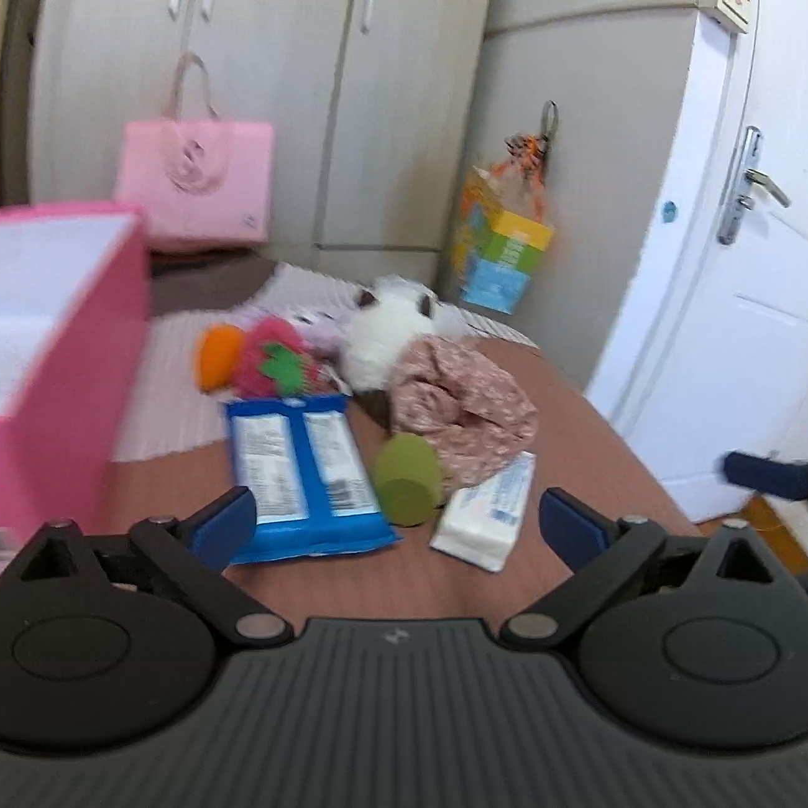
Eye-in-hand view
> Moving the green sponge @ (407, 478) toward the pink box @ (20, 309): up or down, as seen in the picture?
Up
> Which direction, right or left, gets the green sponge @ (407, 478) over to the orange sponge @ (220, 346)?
Left
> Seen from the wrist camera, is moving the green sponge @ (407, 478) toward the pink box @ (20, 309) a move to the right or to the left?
Left
